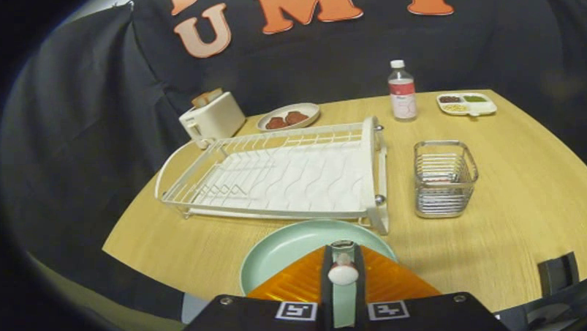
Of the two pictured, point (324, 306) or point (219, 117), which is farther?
point (219, 117)

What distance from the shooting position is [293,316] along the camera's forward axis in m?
0.067

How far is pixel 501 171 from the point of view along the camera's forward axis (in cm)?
29.4

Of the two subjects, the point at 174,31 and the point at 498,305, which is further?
the point at 174,31

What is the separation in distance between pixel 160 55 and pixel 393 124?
3.573 ft

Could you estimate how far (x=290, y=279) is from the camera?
10.3 centimetres

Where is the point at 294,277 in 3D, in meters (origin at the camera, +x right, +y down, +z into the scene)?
(-0.001, 0.062, 0.104)

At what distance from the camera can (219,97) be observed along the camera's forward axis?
0.737 meters

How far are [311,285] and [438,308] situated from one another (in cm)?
5.7

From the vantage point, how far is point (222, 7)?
2.287ft

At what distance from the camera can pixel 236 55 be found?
839 mm

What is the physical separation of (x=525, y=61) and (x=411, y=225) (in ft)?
2.832

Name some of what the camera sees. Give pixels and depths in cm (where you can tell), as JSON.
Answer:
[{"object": "pale green plate", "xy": [289, 247], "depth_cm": 30.5}, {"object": "wire basket", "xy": [445, 179]}, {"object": "white wire dish rack", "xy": [281, 176]}, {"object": "spoon", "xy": [343, 274], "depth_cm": 10.0}]

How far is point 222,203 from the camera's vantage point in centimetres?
47.9

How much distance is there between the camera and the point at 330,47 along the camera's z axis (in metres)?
0.724

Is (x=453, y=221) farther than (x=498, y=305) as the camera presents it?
Yes

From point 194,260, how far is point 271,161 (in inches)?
11.90

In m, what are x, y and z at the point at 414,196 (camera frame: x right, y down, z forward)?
(0.190, 0.057, 0.341)
